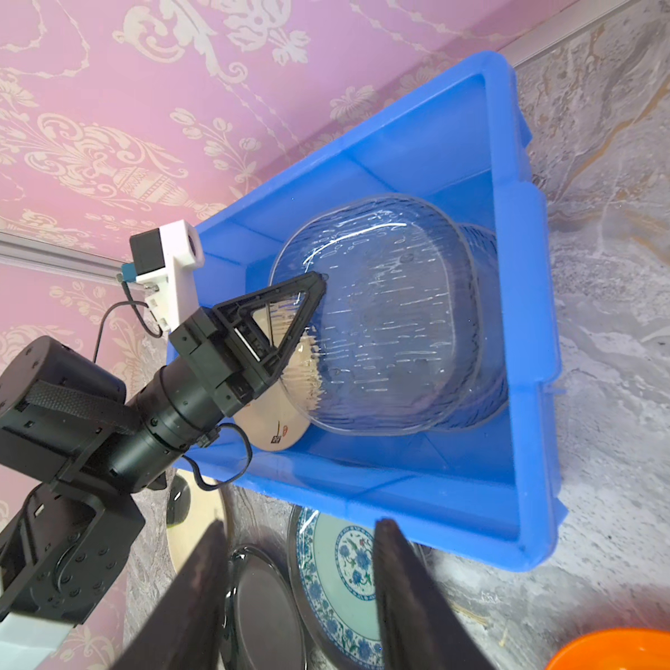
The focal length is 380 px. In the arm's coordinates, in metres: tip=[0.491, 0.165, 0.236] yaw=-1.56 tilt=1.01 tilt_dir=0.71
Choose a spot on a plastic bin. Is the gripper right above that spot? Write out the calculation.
Plastic bin: at (468, 487)
Going straight down, the gripper lands at: (541, 475)
Gap right in the picture ≈ -0.039 m
Gap up in the picture ≈ -0.009 m
Picture right, in the arm's axes = (cos(yaw), sin(yaw)) = (cos(-1.56), sin(-1.56)) = (0.011, -1.000)
Picture up, in the arm's axes = (-sin(yaw), cos(yaw)) = (1.000, 0.011)
Move = gap right * picture right + gap up * picture up = -0.039 * (0.011, -1.000) + (-0.009) * (1.000, 0.011) = (-0.009, 0.039) m
New position = tip + move = (0.491, 0.165) + (-0.009, 0.039) = (0.482, 0.204) m
Distance to move = sqrt((-0.009)^2 + 0.039^2) = 0.040 m
Lined up (within 0.02 m)? 0.040 >= 0.02, so no
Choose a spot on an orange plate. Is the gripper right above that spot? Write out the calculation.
Orange plate: at (625, 647)
Going straight down, the gripper lands at: (541, 475)
Gap right in the picture ≈ 0.030 m
Gap up in the picture ≈ -0.076 m
Picture right, in the arm's axes = (cos(yaw), sin(yaw)) = (cos(-1.56), sin(-1.56)) = (0.011, -1.000)
Picture up, in the arm's axes = (-sin(yaw), cos(yaw)) = (1.000, 0.011)
Move = gap right * picture right + gap up * picture up = 0.030 * (0.011, -1.000) + (-0.076) * (1.000, 0.011) = (-0.076, -0.031) m
New position = tip + move = (0.491, 0.165) + (-0.076, -0.031) = (0.415, 0.134) m
Distance to move = sqrt((-0.076)^2 + (-0.031)^2) = 0.082 m
Lined up (within 0.02 m)? 0.082 >= 0.02, so no
